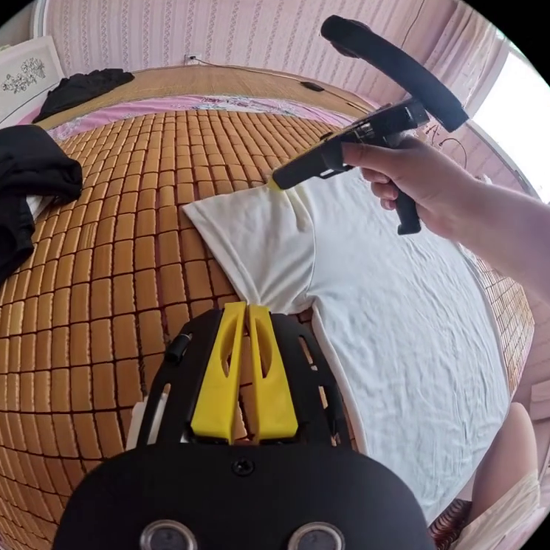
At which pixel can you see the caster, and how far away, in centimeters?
no caster visible
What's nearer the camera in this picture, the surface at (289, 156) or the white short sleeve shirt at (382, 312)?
white short sleeve shirt at (382, 312)
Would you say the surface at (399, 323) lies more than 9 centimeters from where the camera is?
yes
